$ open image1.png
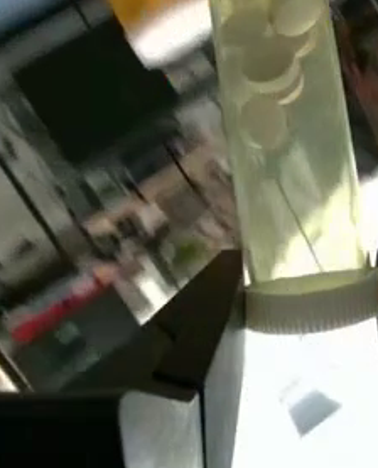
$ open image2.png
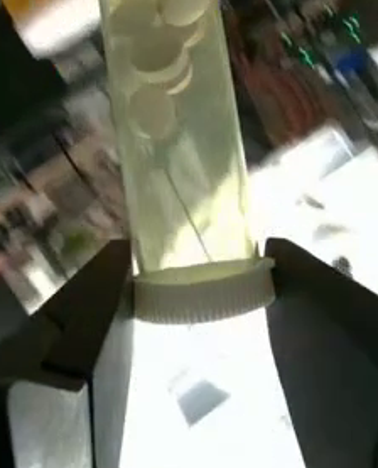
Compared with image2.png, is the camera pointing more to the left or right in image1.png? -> left
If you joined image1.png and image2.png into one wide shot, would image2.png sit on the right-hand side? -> yes
